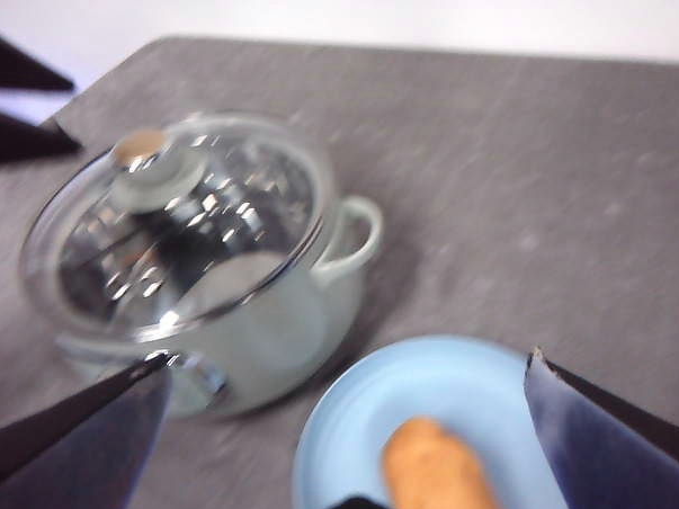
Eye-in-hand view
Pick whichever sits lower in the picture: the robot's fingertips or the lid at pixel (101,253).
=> the robot's fingertips
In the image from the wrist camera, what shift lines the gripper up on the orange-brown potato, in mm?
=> 54 to the right; 156 down
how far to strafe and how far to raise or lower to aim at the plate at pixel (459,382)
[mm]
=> 85 to the right; 152 down
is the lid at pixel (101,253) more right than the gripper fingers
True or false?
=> false
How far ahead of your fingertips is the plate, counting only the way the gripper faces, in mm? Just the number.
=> 219
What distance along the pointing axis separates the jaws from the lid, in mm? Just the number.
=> 295
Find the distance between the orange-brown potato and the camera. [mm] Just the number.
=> 294
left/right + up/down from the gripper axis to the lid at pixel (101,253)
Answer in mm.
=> 211 to the left; 73 down
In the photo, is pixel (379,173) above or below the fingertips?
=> above
